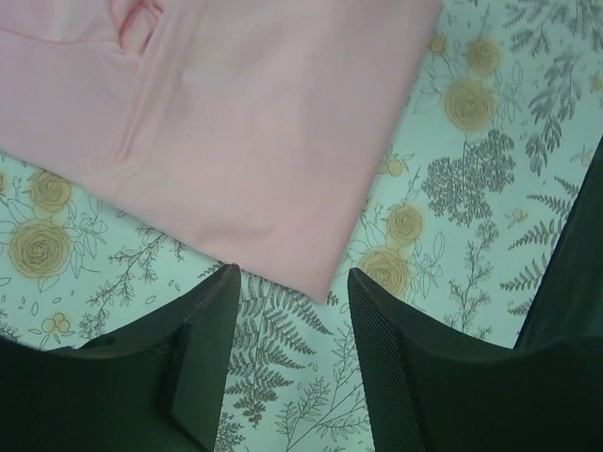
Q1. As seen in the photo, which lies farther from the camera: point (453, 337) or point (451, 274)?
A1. Depth comparison of point (453, 337) and point (451, 274): the farther is point (451, 274).

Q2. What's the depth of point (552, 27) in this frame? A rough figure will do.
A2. The z-distance from the camera to point (552, 27) is 0.29 m.

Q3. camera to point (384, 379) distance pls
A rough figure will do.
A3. Point (384, 379) has a depth from the camera of 0.09 m.

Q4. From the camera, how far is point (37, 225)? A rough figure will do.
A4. The estimated depth of point (37, 225) from the camera is 0.25 m.

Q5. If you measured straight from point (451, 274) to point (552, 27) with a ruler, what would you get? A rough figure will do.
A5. The segment joining point (451, 274) and point (552, 27) has a length of 0.21 m.

